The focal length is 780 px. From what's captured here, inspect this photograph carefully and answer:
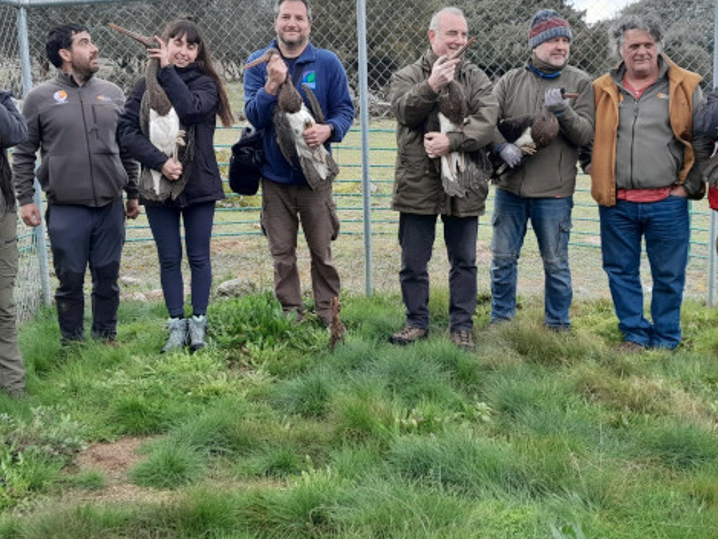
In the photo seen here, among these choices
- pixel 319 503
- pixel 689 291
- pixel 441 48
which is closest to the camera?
pixel 319 503

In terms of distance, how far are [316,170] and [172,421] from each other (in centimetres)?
186

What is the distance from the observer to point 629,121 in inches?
205

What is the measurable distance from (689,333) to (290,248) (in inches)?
120

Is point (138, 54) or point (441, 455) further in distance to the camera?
point (138, 54)

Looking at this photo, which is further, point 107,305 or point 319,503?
point 107,305

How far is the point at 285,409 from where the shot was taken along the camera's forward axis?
436 cm

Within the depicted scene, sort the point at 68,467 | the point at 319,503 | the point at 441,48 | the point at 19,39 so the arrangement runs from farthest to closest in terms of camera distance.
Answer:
the point at 19,39, the point at 441,48, the point at 68,467, the point at 319,503

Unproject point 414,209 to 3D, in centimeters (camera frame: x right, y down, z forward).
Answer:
(37, -40, 518)

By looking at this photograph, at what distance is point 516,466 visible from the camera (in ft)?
11.2

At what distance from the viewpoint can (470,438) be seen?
3.63 metres

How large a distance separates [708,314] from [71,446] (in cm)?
483

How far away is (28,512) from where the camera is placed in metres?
3.27

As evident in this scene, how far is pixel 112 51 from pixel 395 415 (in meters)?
4.26

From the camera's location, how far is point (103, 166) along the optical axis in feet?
17.1

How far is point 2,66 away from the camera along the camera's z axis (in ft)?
19.6

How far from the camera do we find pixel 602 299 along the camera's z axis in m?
6.81

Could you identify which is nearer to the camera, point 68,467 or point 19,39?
point 68,467

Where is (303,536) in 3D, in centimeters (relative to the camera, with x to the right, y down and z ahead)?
(-21, 103, 306)

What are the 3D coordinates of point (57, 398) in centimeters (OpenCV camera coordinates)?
(-174, 75, 455)

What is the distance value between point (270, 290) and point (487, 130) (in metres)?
2.33

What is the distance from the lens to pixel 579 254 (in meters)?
9.68

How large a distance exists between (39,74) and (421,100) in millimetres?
3797
